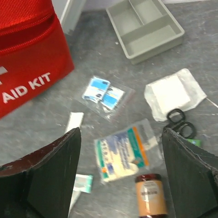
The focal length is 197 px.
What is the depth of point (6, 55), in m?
0.18
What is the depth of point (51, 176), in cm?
8.8
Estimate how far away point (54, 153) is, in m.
0.09
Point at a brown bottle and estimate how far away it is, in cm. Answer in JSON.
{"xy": [151, 195], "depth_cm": 29.7}
